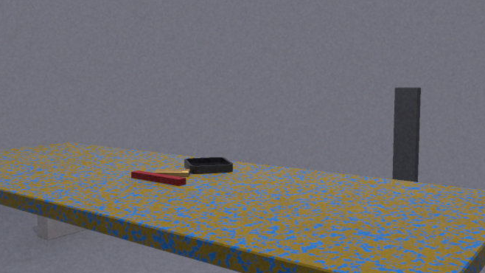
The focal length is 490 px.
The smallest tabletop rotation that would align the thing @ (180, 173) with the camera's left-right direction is 1 degree.
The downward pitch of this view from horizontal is 6 degrees.
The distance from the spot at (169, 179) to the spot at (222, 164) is 9 inches.
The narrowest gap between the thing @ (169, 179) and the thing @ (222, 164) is 3 inches.
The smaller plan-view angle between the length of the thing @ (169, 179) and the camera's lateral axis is 38 degrees.
